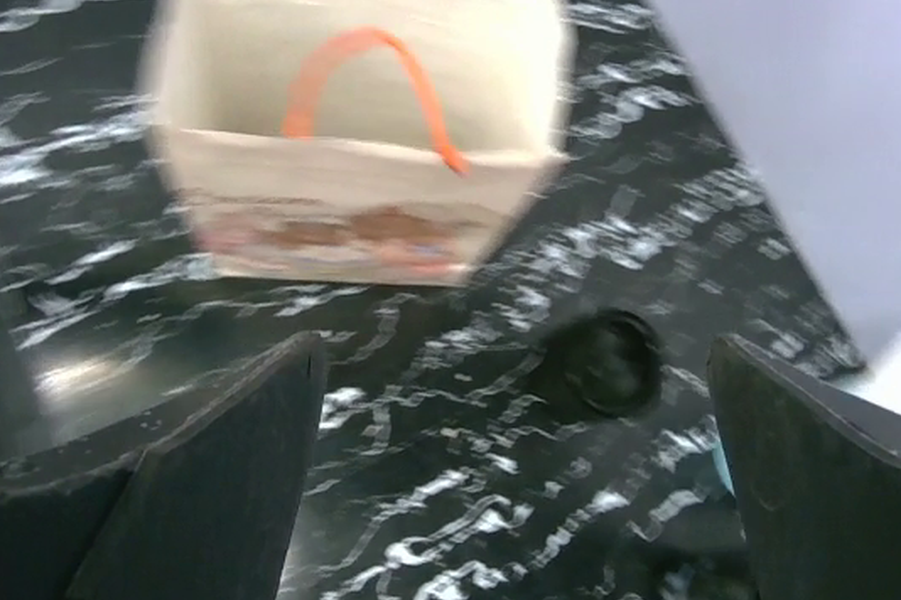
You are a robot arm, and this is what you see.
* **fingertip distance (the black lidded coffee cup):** 413 mm
